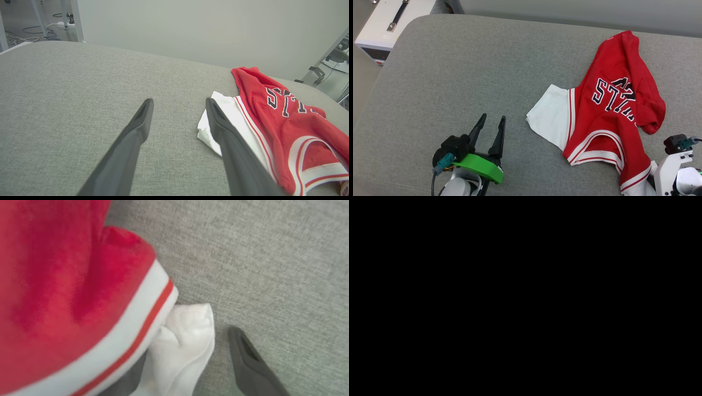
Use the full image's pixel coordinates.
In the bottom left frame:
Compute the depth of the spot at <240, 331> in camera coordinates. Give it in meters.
0.09 meters.
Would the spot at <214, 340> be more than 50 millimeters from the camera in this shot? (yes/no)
Yes.
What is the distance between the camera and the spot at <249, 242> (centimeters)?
9 centimeters.
